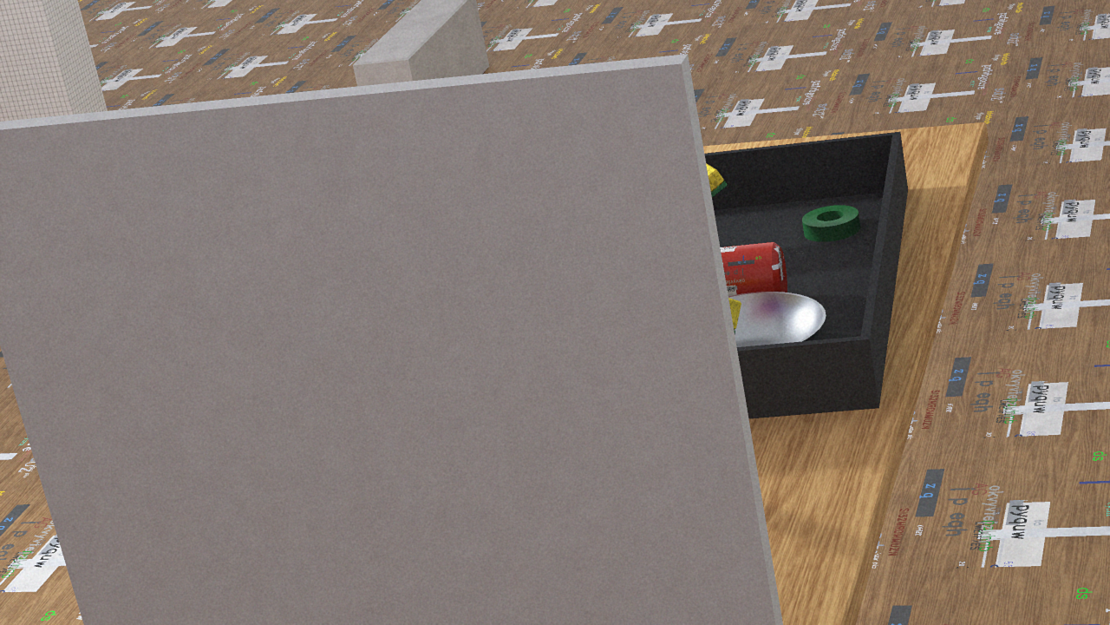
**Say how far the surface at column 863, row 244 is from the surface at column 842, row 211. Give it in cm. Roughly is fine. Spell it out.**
seven centimetres

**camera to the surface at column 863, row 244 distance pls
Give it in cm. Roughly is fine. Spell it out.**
two hundred sixty-six centimetres

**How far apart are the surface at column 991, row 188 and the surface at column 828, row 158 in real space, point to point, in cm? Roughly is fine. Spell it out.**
one hundred eighty-five centimetres

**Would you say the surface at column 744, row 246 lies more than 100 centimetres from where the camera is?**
yes

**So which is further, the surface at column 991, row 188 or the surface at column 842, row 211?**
the surface at column 991, row 188

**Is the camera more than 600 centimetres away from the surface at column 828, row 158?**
no

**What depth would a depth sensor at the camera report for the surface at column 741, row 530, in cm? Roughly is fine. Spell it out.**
one hundred sixty centimetres

